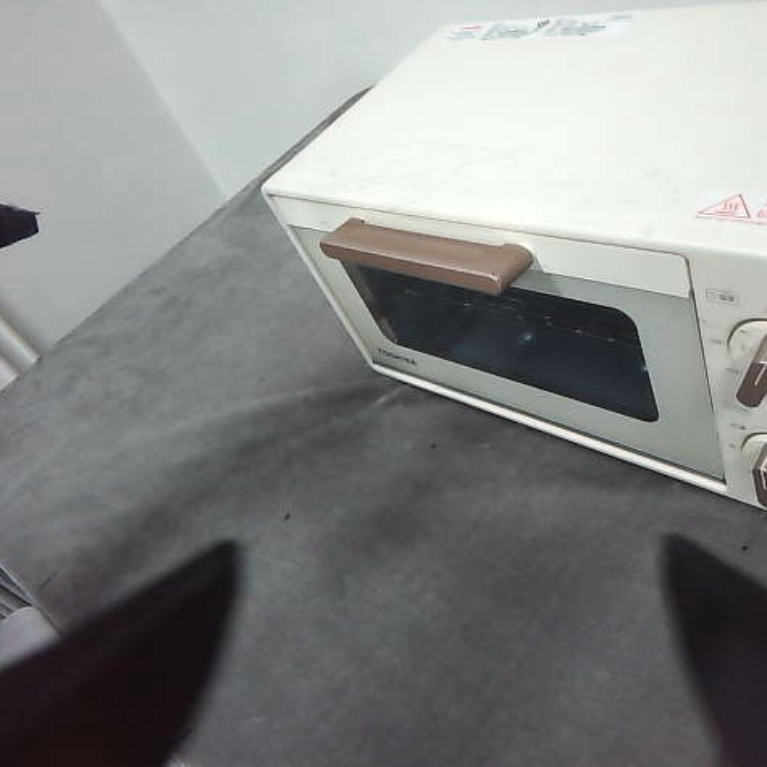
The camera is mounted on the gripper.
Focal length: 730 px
measured fingertip distance to the handle at x=454, y=262:
0.26 m
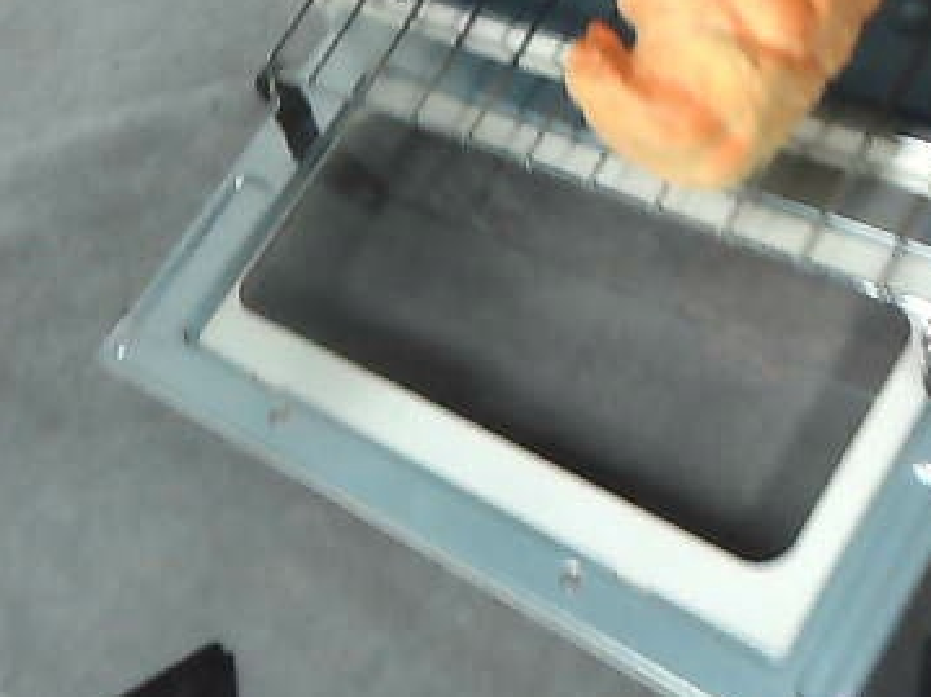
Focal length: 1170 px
measured fingertip distance to the bread at x=748, y=11:
0.23 m
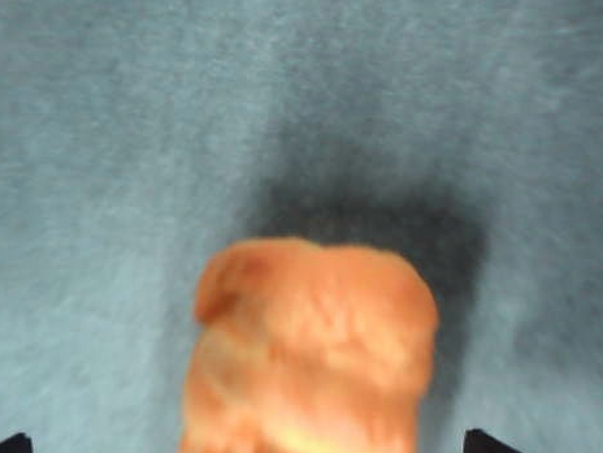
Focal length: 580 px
measured fingertip distance to the bread at x=309, y=370:
0.02 m
